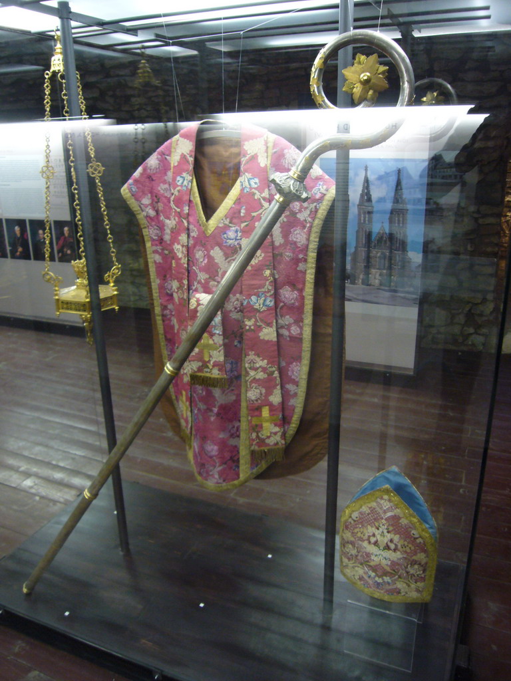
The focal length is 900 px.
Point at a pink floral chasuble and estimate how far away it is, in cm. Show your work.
Position in the image: (256, 312)
Opposite edges: (196, 126), (245, 481)
Apparent size = √((245 − 196)² + (481 − 126)²) = 358 px
Actual size ≈ 105.0 cm
Depth = focal length × actual size / apparent size = 900 × 105.0 / 358 = 264.0 cm
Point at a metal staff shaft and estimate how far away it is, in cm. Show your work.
Position in the image: (227, 284)
Opposite edges: (23, 590), (399, 51)
Apparent size = √((399 − 23)² + (590 − 51)²) = 657 px
Actual size ≈ 171.5 cm
Depth = focal length × actual size / apparent size = 900 × 171.5 / 657 = 234.9 cm
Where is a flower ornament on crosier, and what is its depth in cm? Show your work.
Position in the image: (365, 78)
Opposite edges: (358, 104), (372, 54)
Apparent size = √((372 − 358)² + (104 − 54)²) = 52 px
Actual size ≈ 12.6 cm
Depth = focal length × actual size / apparent size = 900 × 12.6 / 52 = 218.1 cm
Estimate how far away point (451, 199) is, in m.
2.40
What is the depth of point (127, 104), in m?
2.70
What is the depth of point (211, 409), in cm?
274.2
